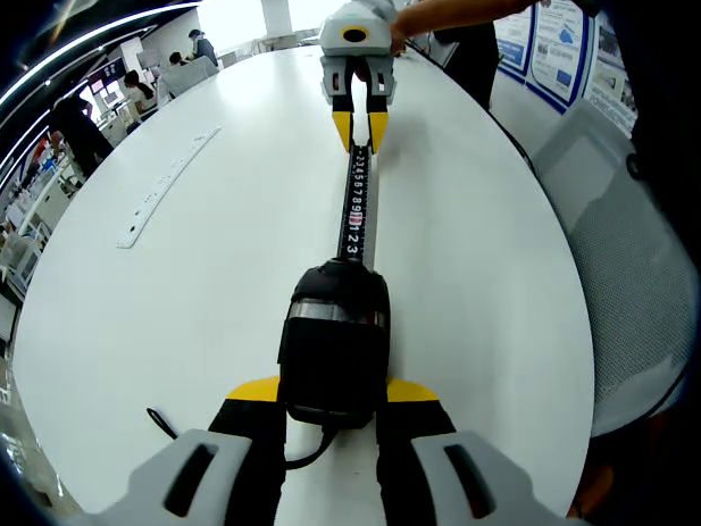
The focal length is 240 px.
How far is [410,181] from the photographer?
0.846ft

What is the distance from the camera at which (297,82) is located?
51.6 cm

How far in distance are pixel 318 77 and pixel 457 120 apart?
424 millimetres

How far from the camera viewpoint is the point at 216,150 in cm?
31.7

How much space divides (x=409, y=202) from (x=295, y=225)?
0.385 feet

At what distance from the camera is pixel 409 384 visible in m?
0.097

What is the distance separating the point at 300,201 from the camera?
0.240 metres

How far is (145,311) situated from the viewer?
0.171 meters

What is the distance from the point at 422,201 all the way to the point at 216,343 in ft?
0.774

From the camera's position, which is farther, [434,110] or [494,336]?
[434,110]

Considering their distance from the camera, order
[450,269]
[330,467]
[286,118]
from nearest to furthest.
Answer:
1. [330,467]
2. [450,269]
3. [286,118]

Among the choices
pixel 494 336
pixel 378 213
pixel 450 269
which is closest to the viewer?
pixel 494 336

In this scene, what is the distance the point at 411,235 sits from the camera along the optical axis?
0.216 m

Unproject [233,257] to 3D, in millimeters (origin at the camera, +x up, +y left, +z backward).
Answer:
(6, 108, -204)

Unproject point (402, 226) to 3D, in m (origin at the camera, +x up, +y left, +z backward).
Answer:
(0.034, -0.049, -0.221)

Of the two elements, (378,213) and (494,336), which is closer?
(494,336)

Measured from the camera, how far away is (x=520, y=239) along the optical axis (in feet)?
0.709

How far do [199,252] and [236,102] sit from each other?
0.487m

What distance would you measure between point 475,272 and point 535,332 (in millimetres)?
84

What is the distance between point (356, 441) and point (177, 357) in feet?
0.514

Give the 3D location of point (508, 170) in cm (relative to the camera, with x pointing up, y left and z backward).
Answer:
(14.0, -23.9, -28.5)

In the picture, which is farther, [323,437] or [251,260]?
[251,260]

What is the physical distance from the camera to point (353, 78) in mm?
512
